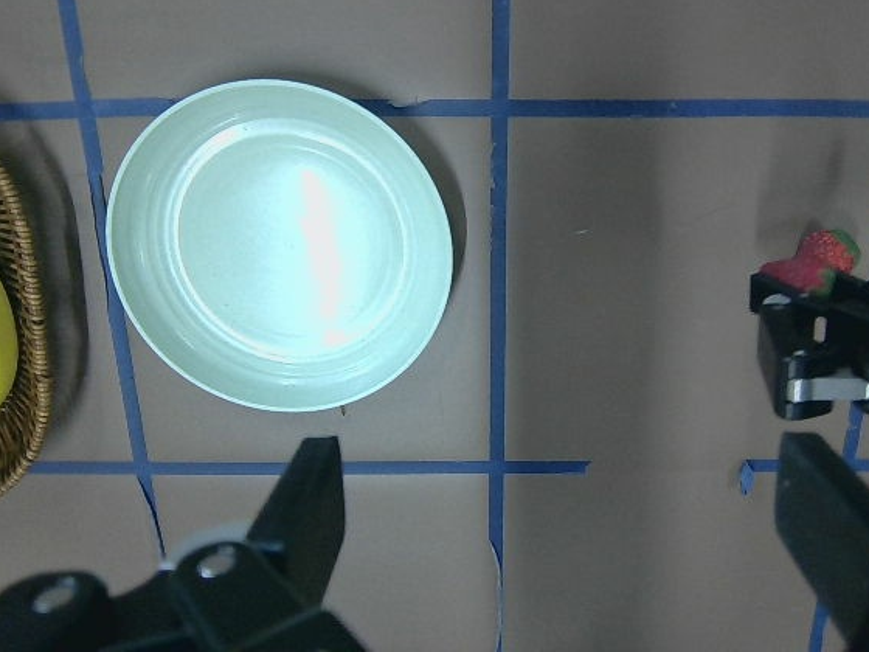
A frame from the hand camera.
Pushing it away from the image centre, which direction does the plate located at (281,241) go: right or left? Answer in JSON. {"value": "left"}
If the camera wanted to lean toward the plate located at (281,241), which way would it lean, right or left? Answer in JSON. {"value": "left"}
